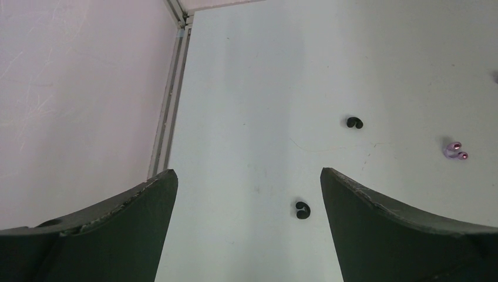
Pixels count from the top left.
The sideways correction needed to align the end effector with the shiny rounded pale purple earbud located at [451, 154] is 31.2cm right.
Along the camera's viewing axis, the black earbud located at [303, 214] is 38.9cm out.
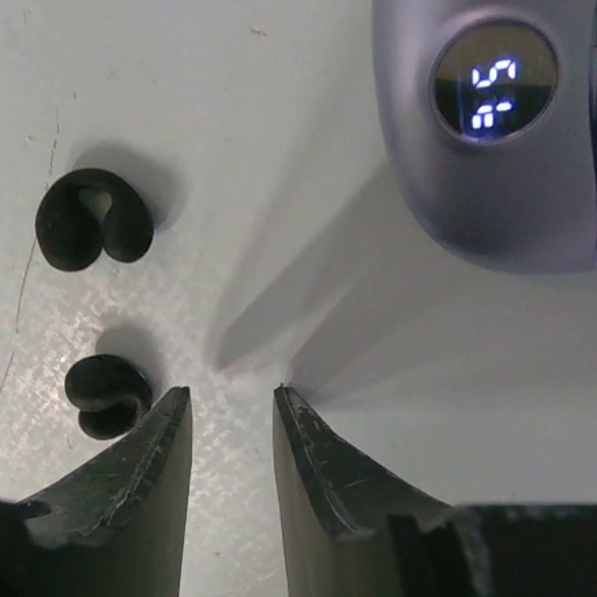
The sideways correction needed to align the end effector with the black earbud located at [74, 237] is 3.6cm left.
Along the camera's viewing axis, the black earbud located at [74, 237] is 13.3cm out.
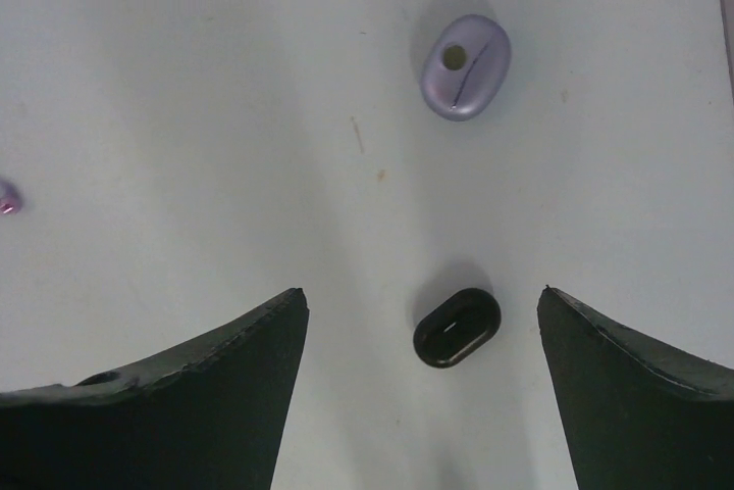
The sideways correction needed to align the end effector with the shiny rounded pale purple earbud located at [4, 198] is 30.6cm left.
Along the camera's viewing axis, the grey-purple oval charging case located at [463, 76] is 26.1cm out.
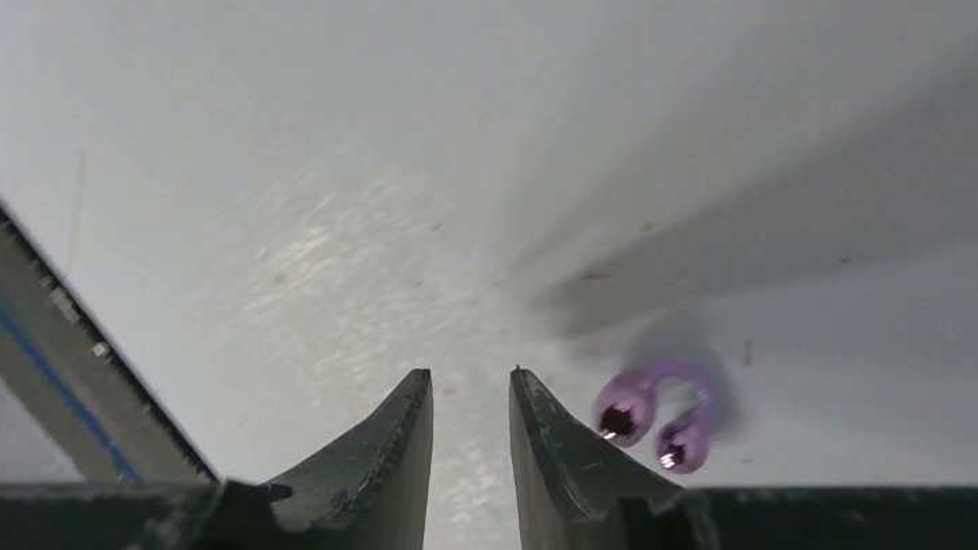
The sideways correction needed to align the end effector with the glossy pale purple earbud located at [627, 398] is 3.8cm right.
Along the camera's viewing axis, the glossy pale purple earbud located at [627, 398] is 14.4cm out.
